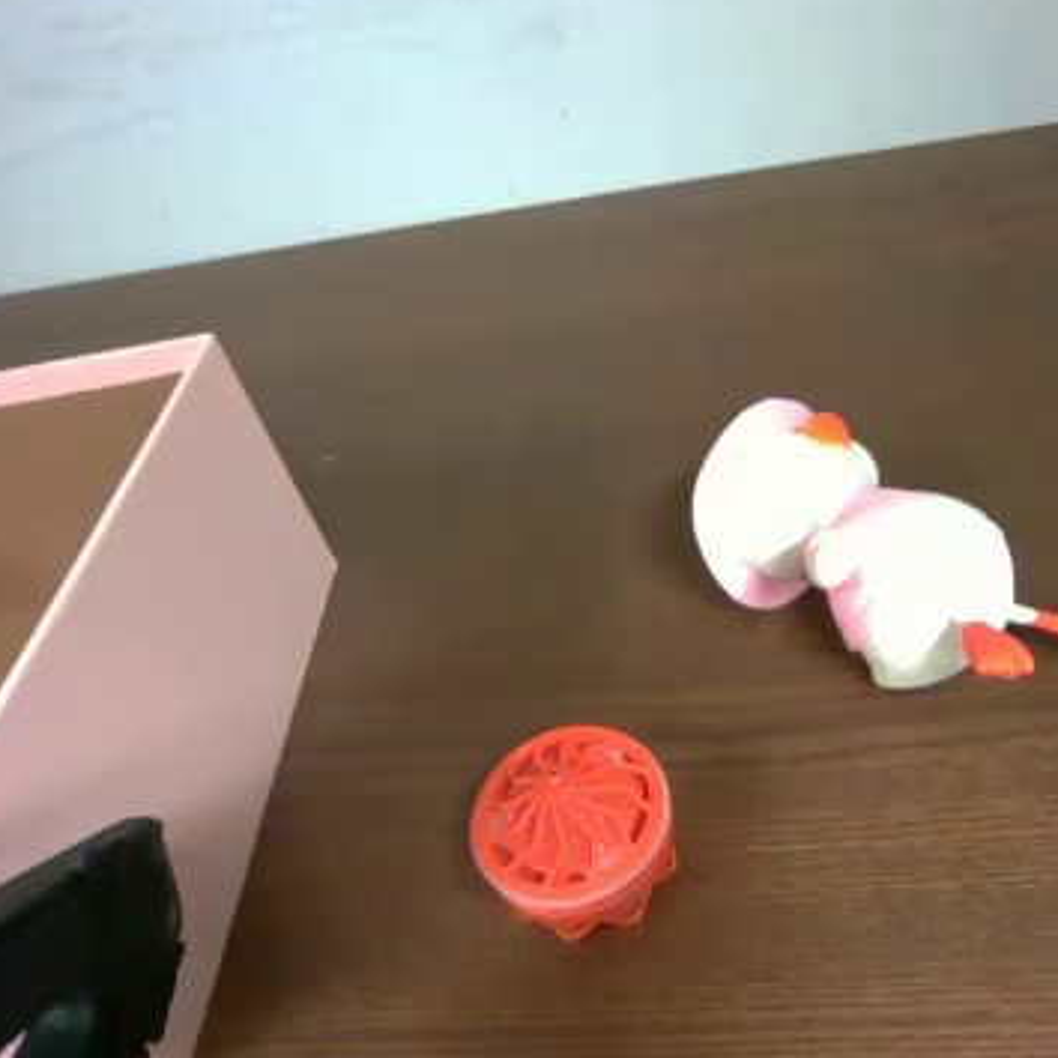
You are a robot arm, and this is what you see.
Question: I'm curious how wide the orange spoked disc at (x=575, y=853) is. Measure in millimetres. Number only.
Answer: 51

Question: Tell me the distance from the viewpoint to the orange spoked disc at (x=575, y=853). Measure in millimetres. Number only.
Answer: 240

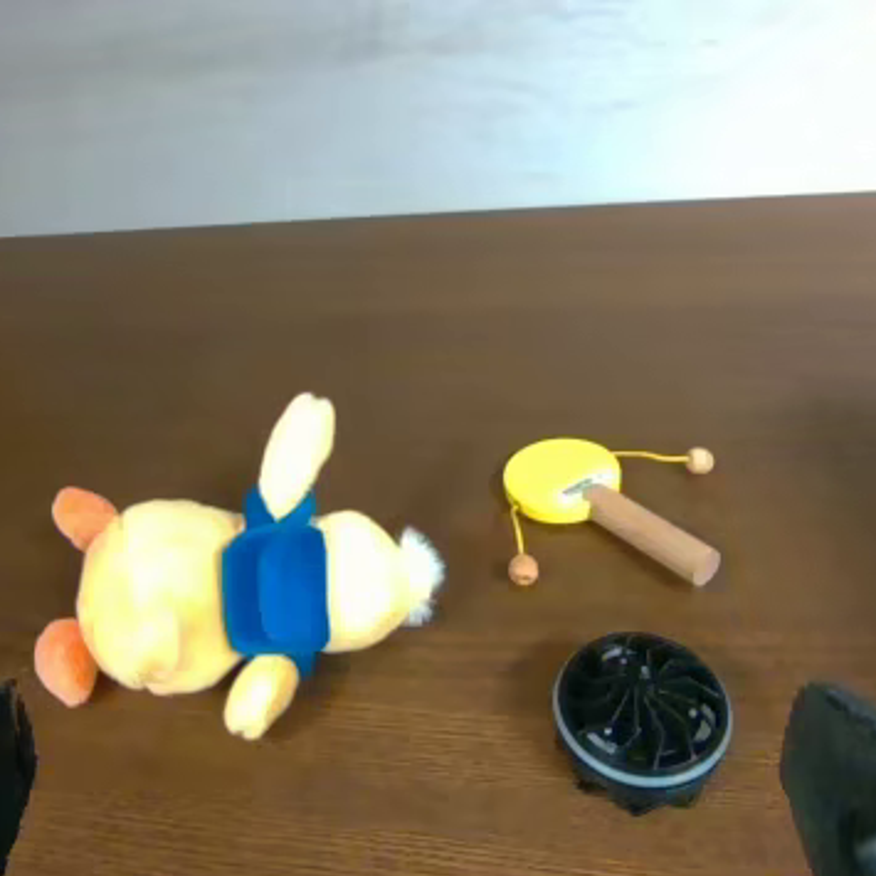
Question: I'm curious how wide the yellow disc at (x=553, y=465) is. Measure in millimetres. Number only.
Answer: 49

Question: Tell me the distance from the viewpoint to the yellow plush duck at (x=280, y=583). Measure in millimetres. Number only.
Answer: 262

